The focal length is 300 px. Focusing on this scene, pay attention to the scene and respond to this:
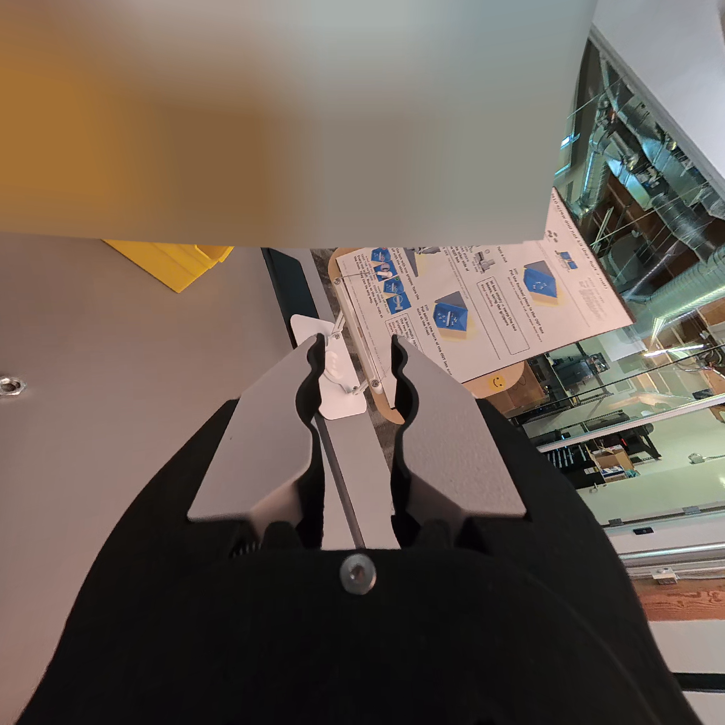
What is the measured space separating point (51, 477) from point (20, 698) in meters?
0.142

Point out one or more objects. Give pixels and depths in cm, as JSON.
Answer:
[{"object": "white holder", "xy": [337, 376], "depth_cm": 63.6}, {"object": "grey table", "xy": [118, 372], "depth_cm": 32.8}, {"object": "board", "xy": [471, 310], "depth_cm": 48.1}, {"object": "yellow bin", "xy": [172, 263], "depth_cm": 39.1}, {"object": "silver nut", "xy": [10, 386], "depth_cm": 25.9}]

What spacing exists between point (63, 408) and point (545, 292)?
61.1cm

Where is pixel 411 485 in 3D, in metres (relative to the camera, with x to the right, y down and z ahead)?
(0.011, 0.028, 0.070)

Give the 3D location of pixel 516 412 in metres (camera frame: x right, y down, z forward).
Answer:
(1.316, 0.428, 2.602)

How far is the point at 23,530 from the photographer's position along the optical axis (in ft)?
0.762

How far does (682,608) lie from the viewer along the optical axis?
6.299 feet

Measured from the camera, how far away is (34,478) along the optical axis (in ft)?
0.813

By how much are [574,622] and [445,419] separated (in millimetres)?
47

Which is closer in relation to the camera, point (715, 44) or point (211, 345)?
point (211, 345)

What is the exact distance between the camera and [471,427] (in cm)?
8.2

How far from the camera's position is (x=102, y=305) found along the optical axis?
1.131 ft

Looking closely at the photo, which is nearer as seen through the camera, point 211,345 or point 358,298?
point 211,345

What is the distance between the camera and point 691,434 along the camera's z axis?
4.590 metres

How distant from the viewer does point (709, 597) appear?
186.2cm

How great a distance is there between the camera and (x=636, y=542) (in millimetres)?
3049

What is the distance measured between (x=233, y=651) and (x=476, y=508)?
0.048 m

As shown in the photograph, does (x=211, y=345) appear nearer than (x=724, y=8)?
Yes
